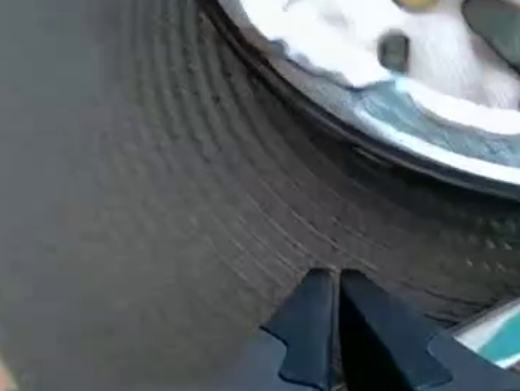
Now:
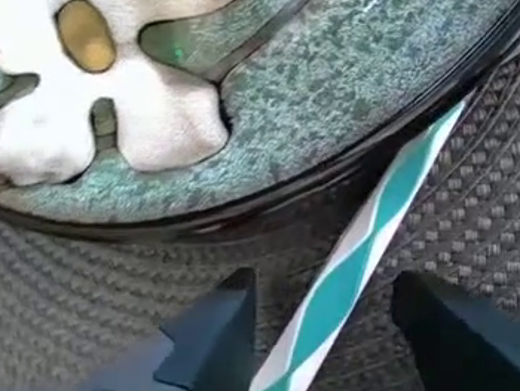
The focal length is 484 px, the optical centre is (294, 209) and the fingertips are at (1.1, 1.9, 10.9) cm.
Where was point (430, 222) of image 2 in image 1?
out of view
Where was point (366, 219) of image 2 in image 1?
out of view
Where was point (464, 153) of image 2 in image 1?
out of view
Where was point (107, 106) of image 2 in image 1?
[403, 43]
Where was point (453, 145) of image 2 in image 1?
out of view
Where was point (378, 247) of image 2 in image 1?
out of view
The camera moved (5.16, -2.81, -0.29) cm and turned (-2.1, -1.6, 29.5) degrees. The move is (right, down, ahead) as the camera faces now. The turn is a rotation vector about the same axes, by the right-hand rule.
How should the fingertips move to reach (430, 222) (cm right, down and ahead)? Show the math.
Same point in image 1: out of view, so can't triangulate
Depth ≈ 10.9 cm
Right of the camera = (x − centre x) × depth ÷ focal length = (430 − 294) × 10.9 ÷ 484 = 3.1 cm
Down from the camera = (y − centre y) × depth ÷ focal length = (222 − 209) × 10.9 ÷ 484 = 0.3 cm
Offset = (right, down, depth) − fingertips = (3.1, 0.3, 10.9) − (1.1, 1.9, 10.9) = (2.0, -1.6, 0.0) cm
Between the fingers? maybe
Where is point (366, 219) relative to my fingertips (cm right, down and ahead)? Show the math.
Same point in image 1: out of view, so can't triangulate
Depth ≈ 10.6 cm
Right of the camera = (x − centre x) × depth ÷ focal length = (366 − 294) × 10.6 ÷ 484 = 1.6 cm
Down from the camera = (y − centre y) × depth ÷ focal length = (219 − 209) × 10.6 ÷ 484 = 0.2 cm
Offset = (right, down, depth) − fingertips = (1.6, 0.2, 10.6) − (1.1, 1.9, 10.9) = (0.5, -1.7, -0.3) cm
Between the fingers? maybe
